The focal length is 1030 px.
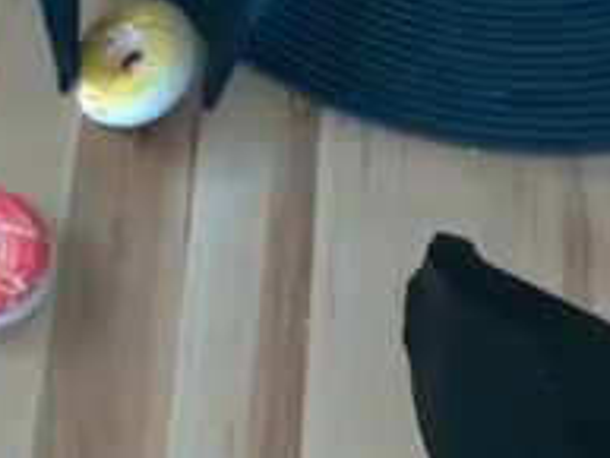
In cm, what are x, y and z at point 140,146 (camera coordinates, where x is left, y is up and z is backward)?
(6.0, 3.0, -37.0)

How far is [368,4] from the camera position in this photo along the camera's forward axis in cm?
40.1

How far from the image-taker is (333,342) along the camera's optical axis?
0.363 meters

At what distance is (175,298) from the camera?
1.169 feet

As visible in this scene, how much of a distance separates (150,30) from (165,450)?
0.148 m

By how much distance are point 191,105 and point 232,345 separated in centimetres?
8.9

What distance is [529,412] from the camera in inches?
3.44

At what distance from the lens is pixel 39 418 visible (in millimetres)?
336

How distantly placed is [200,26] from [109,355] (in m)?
0.129

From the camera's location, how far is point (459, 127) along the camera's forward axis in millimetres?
393

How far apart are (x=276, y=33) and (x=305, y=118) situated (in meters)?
0.035

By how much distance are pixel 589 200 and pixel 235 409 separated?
0.151 metres

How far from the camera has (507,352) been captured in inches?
3.53

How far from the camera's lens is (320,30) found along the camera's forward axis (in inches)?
15.50

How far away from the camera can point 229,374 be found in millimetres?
353

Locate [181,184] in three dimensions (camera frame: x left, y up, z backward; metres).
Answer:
(0.045, 0.016, -0.368)

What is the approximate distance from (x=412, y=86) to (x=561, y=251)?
78 millimetres

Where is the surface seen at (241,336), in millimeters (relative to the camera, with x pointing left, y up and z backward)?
(23, -36, -357)
